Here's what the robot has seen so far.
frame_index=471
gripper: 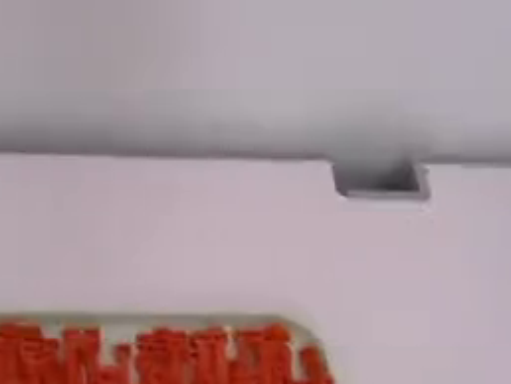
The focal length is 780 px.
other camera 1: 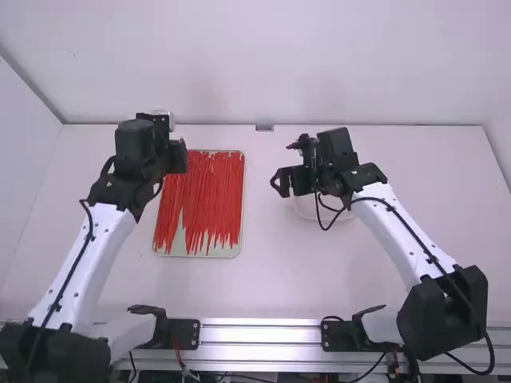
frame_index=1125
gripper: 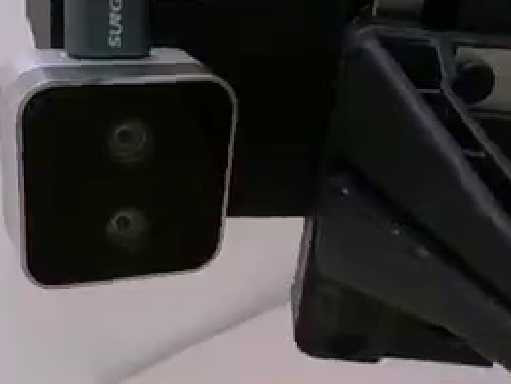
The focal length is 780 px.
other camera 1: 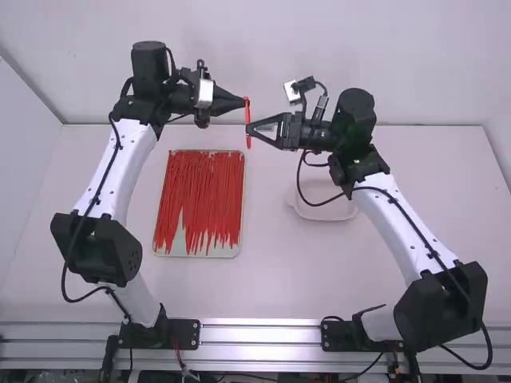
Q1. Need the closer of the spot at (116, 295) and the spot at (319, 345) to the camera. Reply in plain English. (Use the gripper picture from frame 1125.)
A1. It's the spot at (319, 345).

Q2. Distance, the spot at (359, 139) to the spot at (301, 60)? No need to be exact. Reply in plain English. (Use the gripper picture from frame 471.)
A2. Looks like 4 in.

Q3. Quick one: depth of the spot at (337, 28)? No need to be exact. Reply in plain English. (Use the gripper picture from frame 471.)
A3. Somewhere near 19 in.

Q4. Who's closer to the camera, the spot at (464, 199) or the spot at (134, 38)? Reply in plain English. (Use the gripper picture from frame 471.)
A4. the spot at (134, 38)

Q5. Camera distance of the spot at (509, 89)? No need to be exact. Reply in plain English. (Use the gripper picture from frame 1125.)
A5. I'd estimate 5 in.

